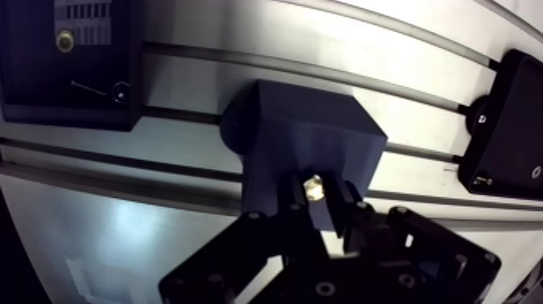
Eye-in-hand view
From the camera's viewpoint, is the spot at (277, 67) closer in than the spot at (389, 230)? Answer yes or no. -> no
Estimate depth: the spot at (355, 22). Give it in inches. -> 7.8 in
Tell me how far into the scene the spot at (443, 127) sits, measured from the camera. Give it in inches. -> 9.5 in
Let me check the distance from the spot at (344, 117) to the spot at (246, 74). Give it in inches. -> 3.1 in
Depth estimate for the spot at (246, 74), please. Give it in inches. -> 8.6 in
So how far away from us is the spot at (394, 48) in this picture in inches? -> 8.2 in
